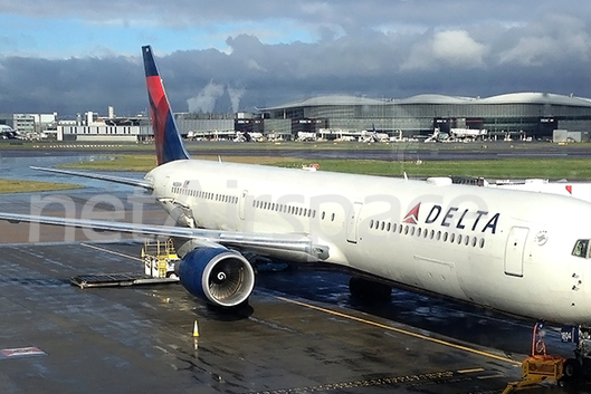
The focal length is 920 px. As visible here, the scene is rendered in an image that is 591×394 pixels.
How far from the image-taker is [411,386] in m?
22.9

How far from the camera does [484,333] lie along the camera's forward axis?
2922 centimetres

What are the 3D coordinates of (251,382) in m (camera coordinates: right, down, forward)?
(-1.11, 4.71, 23.21)

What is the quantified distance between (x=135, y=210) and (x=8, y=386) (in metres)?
45.3

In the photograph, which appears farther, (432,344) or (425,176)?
(425,176)

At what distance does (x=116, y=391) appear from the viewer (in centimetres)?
2226

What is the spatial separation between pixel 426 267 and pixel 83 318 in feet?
39.9

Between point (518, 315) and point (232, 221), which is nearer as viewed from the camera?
point (518, 315)

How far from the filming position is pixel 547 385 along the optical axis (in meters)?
23.1

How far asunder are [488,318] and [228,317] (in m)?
8.88

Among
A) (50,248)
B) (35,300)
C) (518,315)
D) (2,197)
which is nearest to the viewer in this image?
(518,315)

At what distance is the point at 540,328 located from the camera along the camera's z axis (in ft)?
79.9

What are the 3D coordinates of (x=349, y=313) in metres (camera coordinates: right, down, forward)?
(1.89, 4.11, 32.48)

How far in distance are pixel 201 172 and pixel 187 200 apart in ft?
4.86

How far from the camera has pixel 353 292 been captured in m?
35.4

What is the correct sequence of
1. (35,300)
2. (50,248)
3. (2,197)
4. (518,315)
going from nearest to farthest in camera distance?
(518,315) < (35,300) < (50,248) < (2,197)

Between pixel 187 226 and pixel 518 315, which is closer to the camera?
pixel 518 315

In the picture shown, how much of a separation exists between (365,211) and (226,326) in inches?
234

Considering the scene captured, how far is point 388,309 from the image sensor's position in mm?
33041

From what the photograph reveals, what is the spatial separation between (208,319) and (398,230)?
24.8 ft

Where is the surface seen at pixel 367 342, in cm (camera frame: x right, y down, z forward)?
(217, 442, 2796)

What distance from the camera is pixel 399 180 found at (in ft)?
105

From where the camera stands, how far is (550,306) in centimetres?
2292
